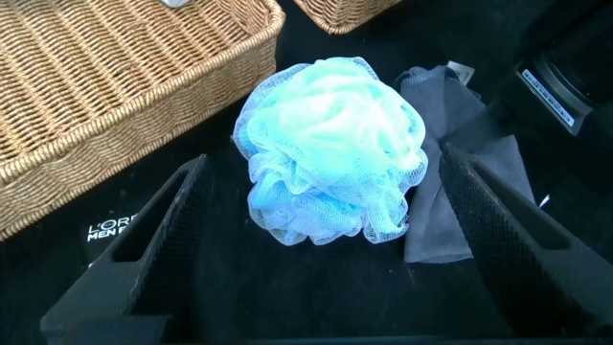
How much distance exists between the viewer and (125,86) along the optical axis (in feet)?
0.929

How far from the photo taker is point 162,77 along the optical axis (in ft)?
0.965

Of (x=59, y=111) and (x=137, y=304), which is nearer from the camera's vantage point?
(x=137, y=304)

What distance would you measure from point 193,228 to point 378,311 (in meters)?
0.202

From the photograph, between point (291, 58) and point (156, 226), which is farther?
point (291, 58)

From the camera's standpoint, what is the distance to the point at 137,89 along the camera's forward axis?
28.3 centimetres

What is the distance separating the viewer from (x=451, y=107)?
0.285m

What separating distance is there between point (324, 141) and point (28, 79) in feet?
0.914

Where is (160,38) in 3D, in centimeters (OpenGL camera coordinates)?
(-14.1, 13.3, -30.8)

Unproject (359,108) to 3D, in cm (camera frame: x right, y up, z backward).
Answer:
(3.7, 3.9, -19.4)

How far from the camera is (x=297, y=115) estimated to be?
19.7 centimetres

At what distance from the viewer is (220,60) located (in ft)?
0.780

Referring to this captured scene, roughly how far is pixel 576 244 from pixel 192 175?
10.6 cm

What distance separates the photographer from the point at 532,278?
0.244 ft

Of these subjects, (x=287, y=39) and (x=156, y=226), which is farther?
(x=287, y=39)

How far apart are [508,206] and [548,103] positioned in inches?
5.37

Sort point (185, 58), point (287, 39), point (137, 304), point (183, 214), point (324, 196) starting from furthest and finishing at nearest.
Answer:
1. point (287, 39)
2. point (185, 58)
3. point (324, 196)
4. point (183, 214)
5. point (137, 304)

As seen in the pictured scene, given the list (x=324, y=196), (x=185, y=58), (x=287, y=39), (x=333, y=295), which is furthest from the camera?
(x=287, y=39)

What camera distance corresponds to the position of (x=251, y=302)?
23.8 cm

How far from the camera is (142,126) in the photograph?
0.238 metres

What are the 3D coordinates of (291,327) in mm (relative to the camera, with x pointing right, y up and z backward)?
(-7, -119, -235)

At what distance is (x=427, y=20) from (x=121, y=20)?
13.58 inches

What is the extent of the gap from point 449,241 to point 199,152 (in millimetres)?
229
